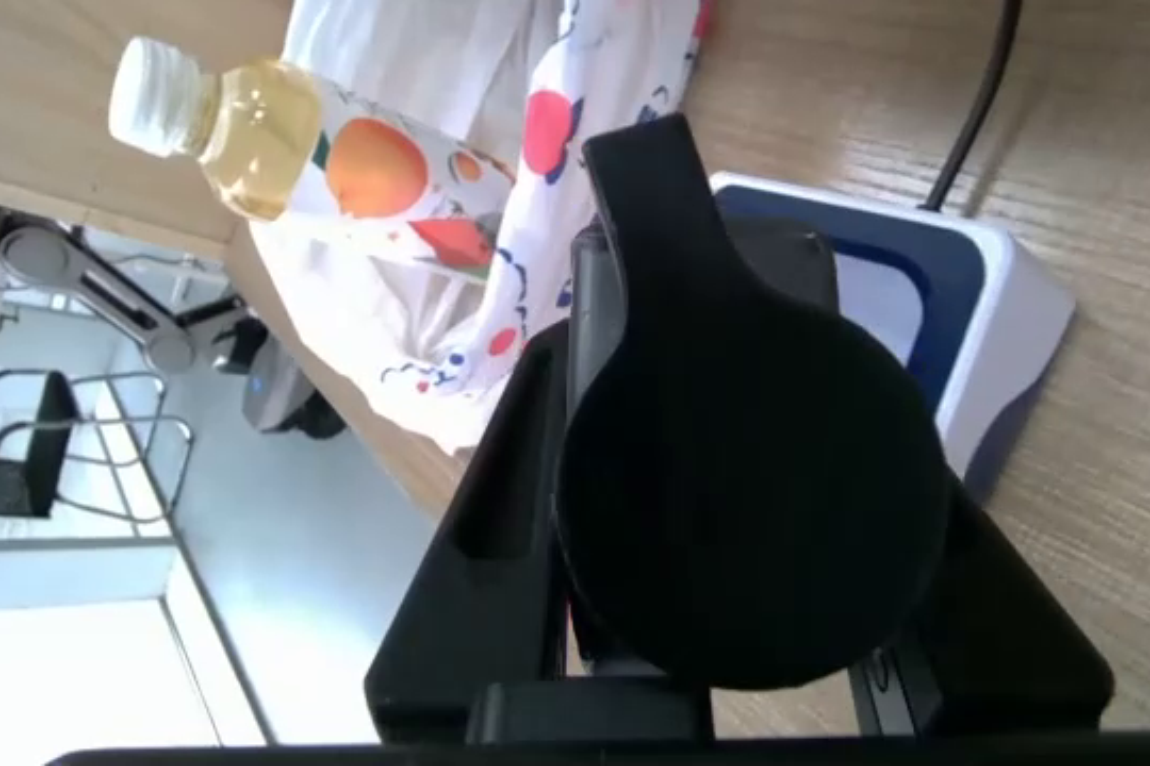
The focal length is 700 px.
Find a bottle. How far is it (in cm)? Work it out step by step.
Position in the image: (318, 162)
Edge pixels: (285, 223), (330, 83)
Size in pixels = √((330 - 285)² + (223 - 83)²) = 147 px
Actual size ≈ 6.1 cm
Depth = focal length × actual size / size in pixels = 700 × 6.1 / 147 = 29.0 cm
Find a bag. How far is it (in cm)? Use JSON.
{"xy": [418, 330], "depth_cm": 39.4}
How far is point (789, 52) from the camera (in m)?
0.29
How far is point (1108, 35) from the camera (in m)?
0.21
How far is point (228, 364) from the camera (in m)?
1.93
